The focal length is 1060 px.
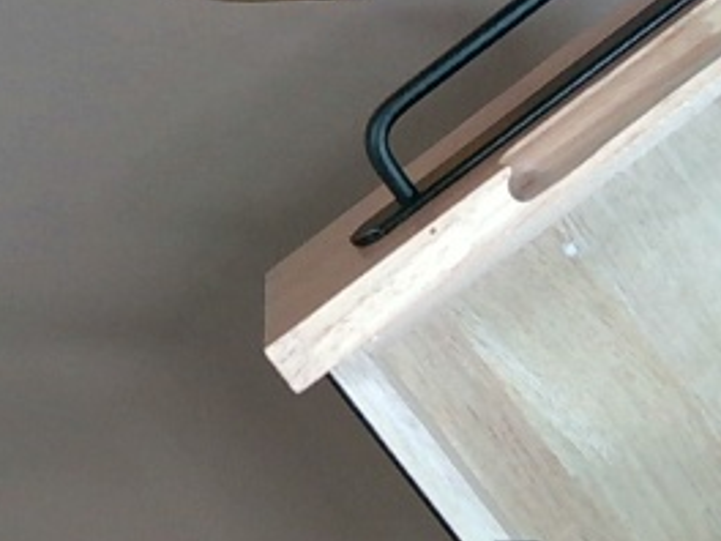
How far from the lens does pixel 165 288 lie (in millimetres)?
612

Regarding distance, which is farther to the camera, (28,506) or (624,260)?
(28,506)

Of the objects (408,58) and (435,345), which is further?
(408,58)

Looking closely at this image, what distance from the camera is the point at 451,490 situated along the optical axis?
1.181 feet

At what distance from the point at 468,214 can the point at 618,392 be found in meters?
0.152

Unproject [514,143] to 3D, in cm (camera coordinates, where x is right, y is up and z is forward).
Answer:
(4.6, 3.9, 32.8)

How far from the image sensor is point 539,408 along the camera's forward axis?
427mm

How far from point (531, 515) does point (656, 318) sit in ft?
0.298

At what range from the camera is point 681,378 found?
16.96 inches

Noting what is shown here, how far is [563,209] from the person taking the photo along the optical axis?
1.089 ft

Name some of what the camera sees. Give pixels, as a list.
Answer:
- slim bar [585, 25]

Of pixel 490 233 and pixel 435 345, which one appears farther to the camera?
pixel 435 345

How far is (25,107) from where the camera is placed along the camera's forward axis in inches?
23.19

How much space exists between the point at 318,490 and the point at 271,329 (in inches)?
12.79

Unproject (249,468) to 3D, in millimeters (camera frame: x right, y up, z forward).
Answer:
(-66, -115, 632)

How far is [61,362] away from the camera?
0.613m

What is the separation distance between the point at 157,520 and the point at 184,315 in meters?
0.123

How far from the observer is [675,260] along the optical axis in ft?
1.391
